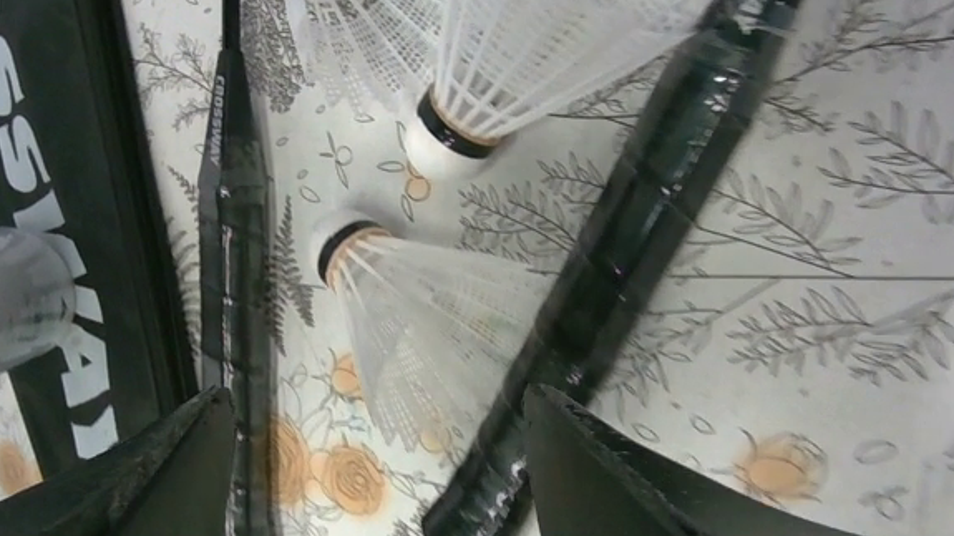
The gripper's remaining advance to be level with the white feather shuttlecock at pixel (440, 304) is 7.4 centimeters.
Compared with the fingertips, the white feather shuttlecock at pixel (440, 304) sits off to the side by 2.0 centimeters to the right.
